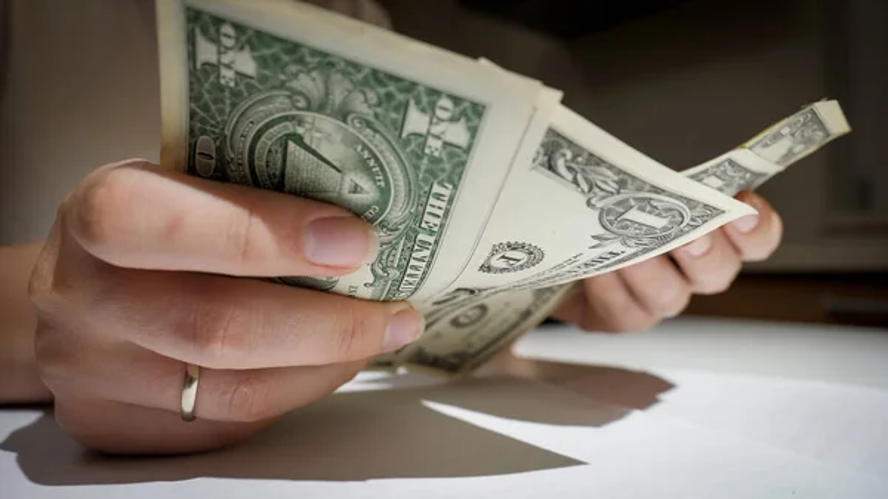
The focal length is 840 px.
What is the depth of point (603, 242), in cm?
25.1
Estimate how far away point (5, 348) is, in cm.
31.7
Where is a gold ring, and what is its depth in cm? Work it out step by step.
Position in the image: (190, 393)
Edge pixels: (187, 421), (193, 364)
Apparent span = √((193 - 187)² + (421 - 364)²) = 57 px
Actual span ≈ 1.6 cm
Depth = focal length × actual span / apparent span = 840 × 1.6 / 57 = 23.6 cm
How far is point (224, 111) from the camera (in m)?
0.210
